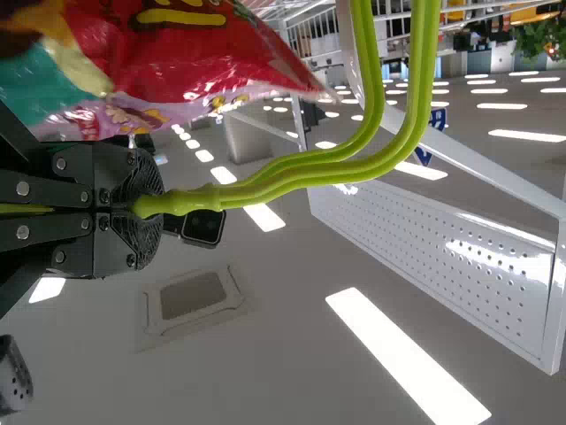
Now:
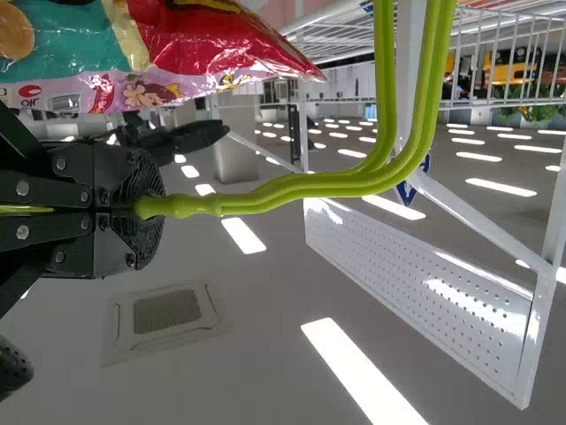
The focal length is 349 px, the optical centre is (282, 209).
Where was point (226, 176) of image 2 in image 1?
[240, 157]
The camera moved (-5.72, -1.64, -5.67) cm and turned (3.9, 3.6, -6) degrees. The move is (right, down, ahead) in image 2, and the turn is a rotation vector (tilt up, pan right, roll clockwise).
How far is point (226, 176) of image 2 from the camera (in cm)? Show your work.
Match in image 1: (240, 157)
Lens distortion: small
Without the rotation = (240, 157) rotated by (-3.9, -3.6, 6) degrees = (222, 175)
Disparity in x = 222 - 226 = -4 px, too small to triangulate
Depth ≈ 627.6 cm
